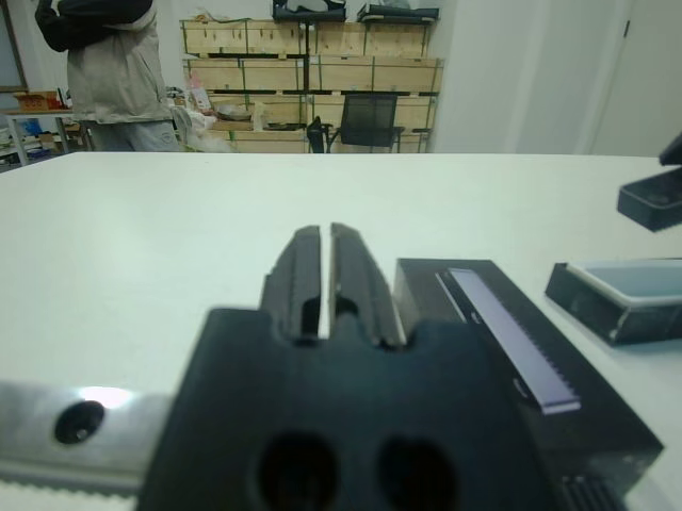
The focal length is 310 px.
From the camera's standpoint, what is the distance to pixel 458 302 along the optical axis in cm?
12.0

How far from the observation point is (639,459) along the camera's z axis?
0.07m

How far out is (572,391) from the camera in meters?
0.09

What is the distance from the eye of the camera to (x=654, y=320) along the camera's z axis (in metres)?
0.13

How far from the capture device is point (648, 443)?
0.07m

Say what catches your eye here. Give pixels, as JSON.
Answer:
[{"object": "chair", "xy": [368, 117]}, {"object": "person", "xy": [106, 65]}]
